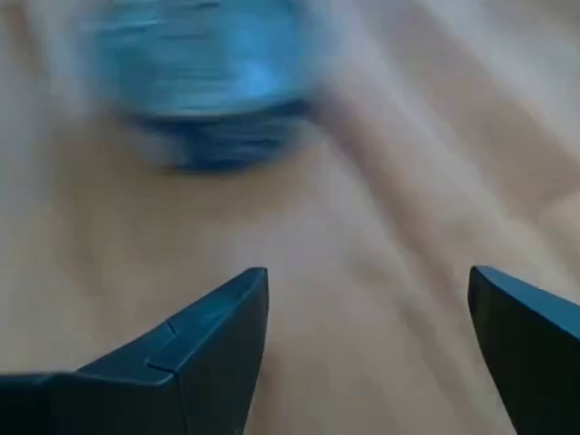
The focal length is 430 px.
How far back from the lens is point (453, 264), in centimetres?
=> 14.1 cm, roughly.
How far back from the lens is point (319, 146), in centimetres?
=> 16.7 cm, roughly.
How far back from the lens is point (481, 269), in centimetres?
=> 9.9 cm, roughly.
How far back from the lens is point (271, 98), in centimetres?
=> 14.8 cm, roughly.
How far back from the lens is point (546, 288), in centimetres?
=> 13.6 cm, roughly.
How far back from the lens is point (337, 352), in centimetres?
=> 12.8 cm, roughly.
